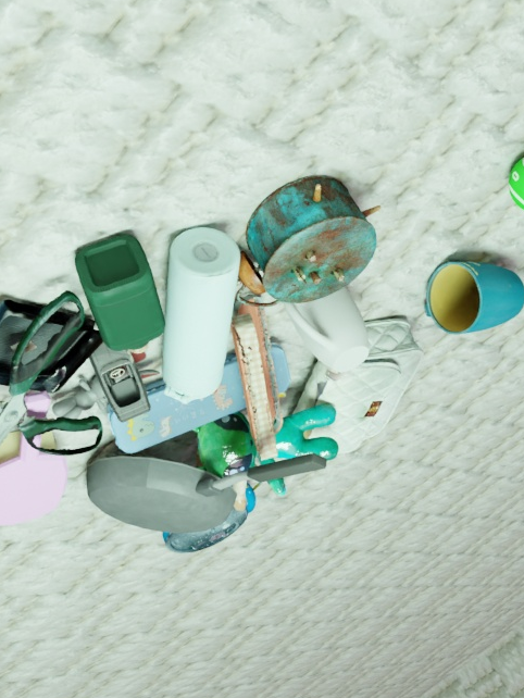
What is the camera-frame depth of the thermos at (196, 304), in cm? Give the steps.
Opposite edges: (206, 227), (193, 400)
Physical size across the view ≈ 17.2 cm
Apparent size = √((206 − 193)² + (400 − 227)²) = 173 px
Focal length ≈ 1000 px
Depth = focal length × physical size ÷ apparent size = 1000 × 17.2 ÷ 173 = 99.4 cm
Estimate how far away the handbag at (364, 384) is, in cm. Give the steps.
Opposite edges: (408, 320), (338, 454)
Physical size across the view ≈ 18.7 cm
Apparent size = √((408 − 338)² + (454 − 320)²) = 151 px
Depth = focal length × physical size ÷ apparent size = 1000 × 18.7 ÷ 151 = 123.8 cm
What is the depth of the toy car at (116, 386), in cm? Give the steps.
Opposite edges: (102, 342), (134, 417)
Physical size across the view ≈ 8.1 cm
Apparent size = √((134 − 102)² + (417 − 342)²) = 82 px
Depth = focal length × physical size ÷ apparent size = 1000 × 8.1 ÷ 82 = 98.8 cm
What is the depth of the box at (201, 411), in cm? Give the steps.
Opposite edges: (112, 431), (286, 361)
Physical size across the view ≈ 20.8 cm
Apparent size = √((286 − 112)² + (431 − 361)²) = 188 px
Depth = focal length × physical size ÷ apparent size = 1000 × 20.8 ÷ 188 = 110.6 cm
